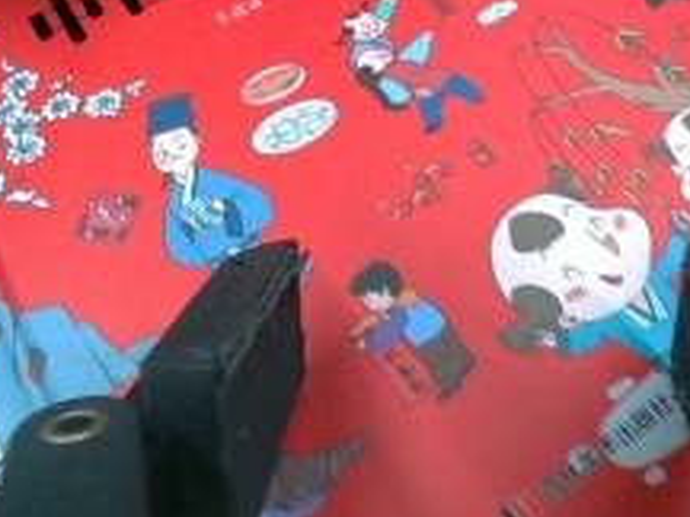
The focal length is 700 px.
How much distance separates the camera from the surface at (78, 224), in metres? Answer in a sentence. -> From the lens, the surface at (78, 224) is about 0.130 metres away.
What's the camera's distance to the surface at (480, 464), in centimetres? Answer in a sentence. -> The range from the camera to the surface at (480, 464) is 10.0 centimetres.
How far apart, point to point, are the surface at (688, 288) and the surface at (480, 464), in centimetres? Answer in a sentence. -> The actual distance between the surface at (688, 288) and the surface at (480, 464) is close to 3.9 centimetres.
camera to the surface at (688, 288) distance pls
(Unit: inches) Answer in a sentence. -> Along the camera's viewing axis, the surface at (688, 288) is 3.2 inches out.
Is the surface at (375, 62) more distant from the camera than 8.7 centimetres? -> yes
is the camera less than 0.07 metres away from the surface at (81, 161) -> no
